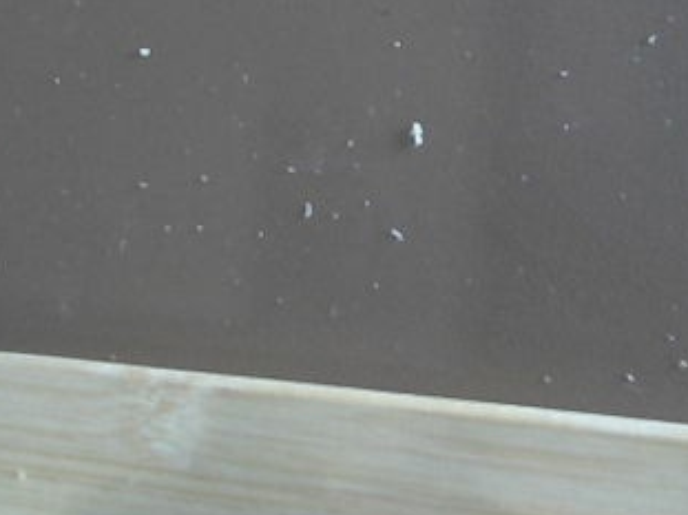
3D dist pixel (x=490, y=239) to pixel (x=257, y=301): 1.9 in
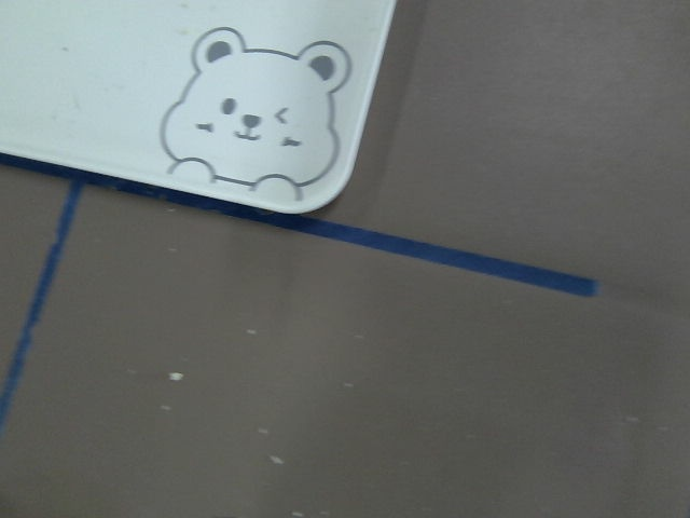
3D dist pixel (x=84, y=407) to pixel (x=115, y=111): 7.4 in
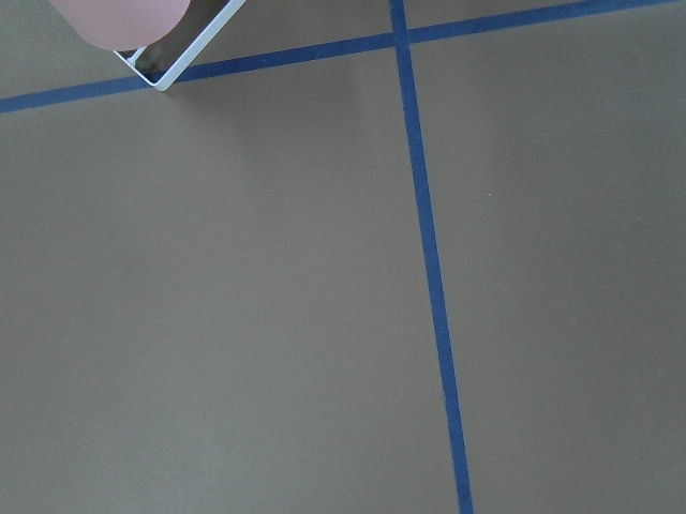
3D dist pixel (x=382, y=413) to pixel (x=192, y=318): 6.0 in
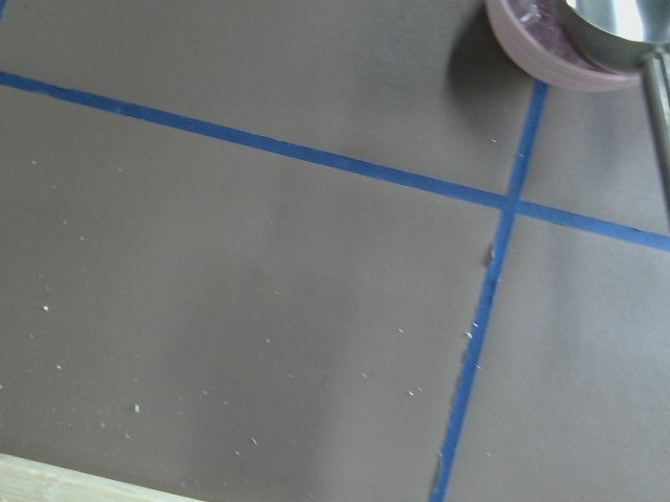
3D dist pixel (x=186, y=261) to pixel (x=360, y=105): 6.7 in
